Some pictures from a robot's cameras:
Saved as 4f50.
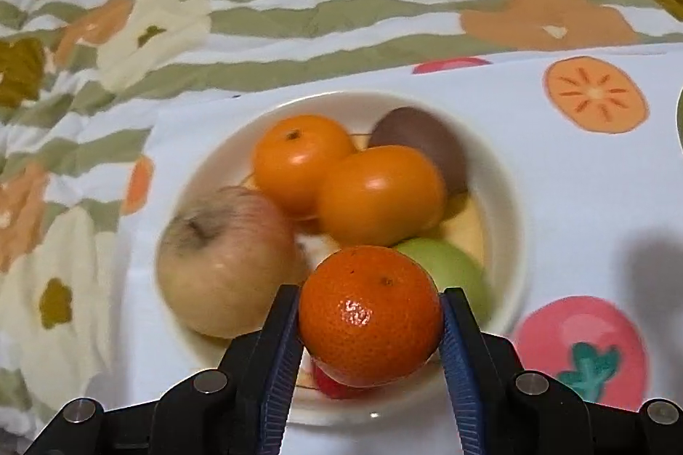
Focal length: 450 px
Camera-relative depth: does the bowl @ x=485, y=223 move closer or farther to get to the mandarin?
closer

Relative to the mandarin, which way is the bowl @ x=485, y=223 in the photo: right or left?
right

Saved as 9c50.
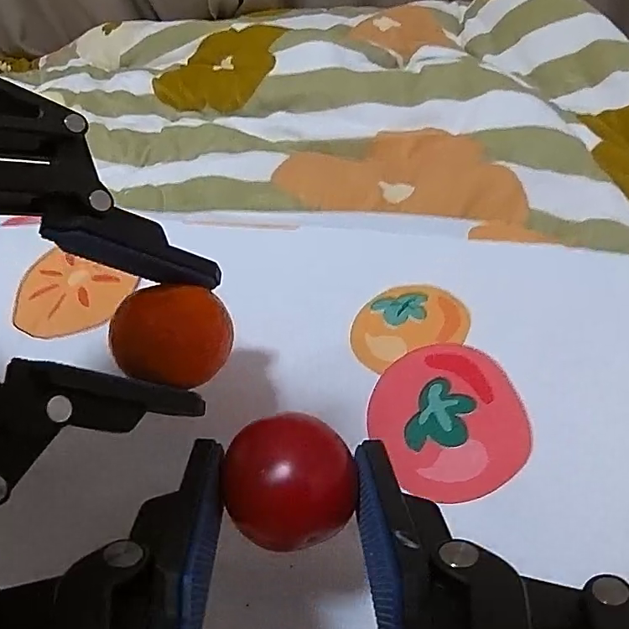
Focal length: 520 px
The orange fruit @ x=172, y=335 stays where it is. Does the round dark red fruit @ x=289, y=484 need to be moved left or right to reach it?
left

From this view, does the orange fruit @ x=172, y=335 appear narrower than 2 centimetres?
no

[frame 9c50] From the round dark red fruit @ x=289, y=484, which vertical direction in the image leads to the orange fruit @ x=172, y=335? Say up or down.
up

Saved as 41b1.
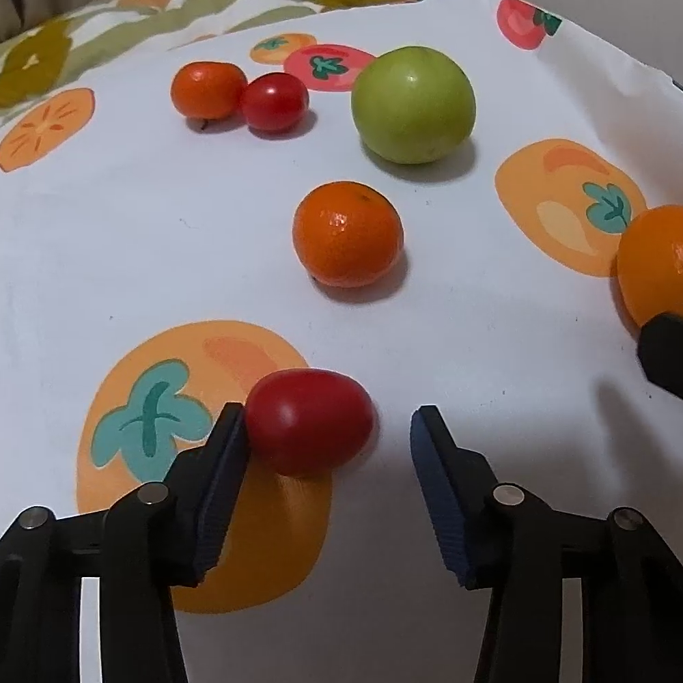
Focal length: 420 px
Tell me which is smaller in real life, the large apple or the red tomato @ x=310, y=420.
red tomato

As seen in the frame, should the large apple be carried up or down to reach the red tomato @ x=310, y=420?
down

